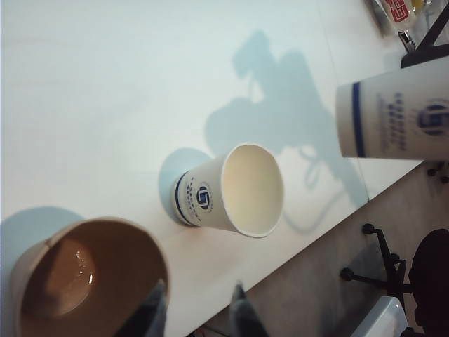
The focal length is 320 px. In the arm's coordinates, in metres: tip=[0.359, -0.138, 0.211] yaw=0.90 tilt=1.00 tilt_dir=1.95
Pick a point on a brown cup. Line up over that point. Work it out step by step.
Brown cup: at (84, 276)
Spot straight below the gripper: (61, 280)
Error right in the image ≈ 0.015 m
Error up in the image ≈ 0.003 m
Image right, in the arm's axes = (cos(yaw), sin(yaw)) = (cos(0.90), sin(0.90)) = (0.622, 0.783)
Image up, in the arm's axes = (-sin(yaw), cos(yaw)) = (-0.783, 0.622)
Move = error right * image right + error up * image up = 0.015 * (0.622, 0.783) + 0.003 * (-0.783, 0.622) = (0.007, 0.014) m
Goal = tip + move = (0.359, -0.138) + (0.007, 0.014) = (0.366, -0.124) m
Length of the move = sqrt(0.007^2 + 0.014^2) = 0.016 m
Lined up to begin with (within 0.02 m)? 0.016 < 0.02, so yes
